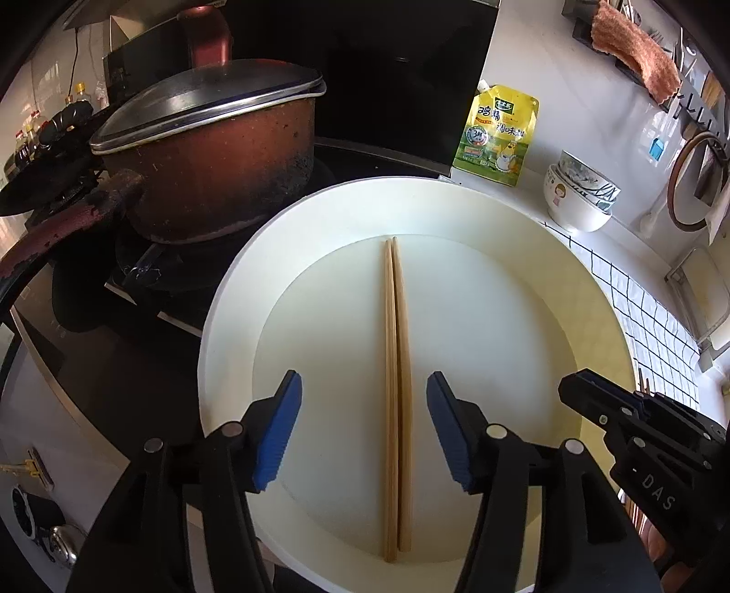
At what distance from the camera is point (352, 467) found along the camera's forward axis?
0.14m

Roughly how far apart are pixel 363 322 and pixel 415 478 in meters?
0.11

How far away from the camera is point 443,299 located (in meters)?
0.22

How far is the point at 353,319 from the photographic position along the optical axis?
0.20 metres

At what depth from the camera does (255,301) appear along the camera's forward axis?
0.542 feet

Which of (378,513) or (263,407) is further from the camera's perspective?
(378,513)

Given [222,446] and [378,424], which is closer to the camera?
[222,446]

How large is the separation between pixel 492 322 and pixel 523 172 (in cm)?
37.4

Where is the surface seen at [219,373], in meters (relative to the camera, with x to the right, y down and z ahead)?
(-0.069, 0.032, 0.117)

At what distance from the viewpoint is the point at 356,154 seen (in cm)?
40.1

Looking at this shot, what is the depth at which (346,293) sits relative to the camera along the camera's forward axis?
0.21 m

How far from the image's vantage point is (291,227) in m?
0.18

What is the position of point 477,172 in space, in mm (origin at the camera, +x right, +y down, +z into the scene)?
(193, -230, 412)

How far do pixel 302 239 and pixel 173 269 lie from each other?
106mm

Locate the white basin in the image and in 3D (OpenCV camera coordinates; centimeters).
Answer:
(593, 292), at (19.7, -1.2, 18.1)

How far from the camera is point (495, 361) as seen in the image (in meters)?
0.19

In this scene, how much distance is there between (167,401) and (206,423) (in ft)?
0.37

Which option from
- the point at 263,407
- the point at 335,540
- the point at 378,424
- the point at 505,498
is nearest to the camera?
the point at 505,498
